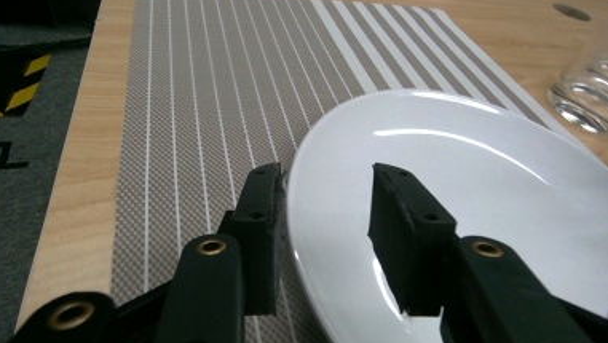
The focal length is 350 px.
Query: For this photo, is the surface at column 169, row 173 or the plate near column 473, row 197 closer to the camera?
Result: the surface at column 169, row 173
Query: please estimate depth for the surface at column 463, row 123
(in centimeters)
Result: 22.4 centimeters
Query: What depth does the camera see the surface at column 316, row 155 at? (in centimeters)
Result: 17.3 centimeters
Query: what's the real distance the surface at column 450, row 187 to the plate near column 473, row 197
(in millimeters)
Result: 13 millimeters
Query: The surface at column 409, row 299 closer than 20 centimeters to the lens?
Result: yes
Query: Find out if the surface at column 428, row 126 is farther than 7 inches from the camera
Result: yes
